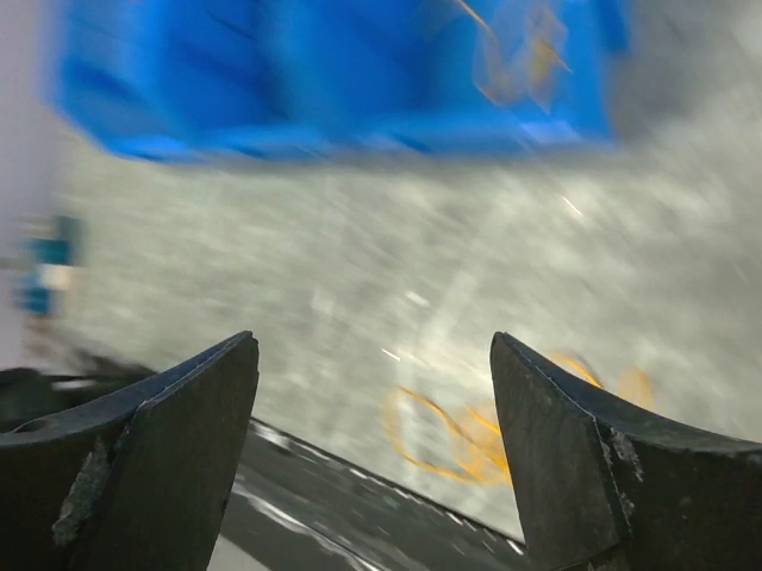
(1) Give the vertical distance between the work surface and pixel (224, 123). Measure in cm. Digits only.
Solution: 4.6
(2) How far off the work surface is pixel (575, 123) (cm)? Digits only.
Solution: 5.9
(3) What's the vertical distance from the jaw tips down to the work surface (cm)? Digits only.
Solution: 16.1
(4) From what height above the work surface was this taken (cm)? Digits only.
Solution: 28.3
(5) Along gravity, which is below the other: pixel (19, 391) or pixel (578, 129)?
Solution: pixel (578, 129)
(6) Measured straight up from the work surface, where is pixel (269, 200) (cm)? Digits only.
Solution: 0.0
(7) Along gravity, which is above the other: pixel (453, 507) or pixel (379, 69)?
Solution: pixel (379, 69)
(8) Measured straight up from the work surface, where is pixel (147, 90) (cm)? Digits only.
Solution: 10.7
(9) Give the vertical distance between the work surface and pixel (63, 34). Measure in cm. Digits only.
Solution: 10.8
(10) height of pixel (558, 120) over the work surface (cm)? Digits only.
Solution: 5.8
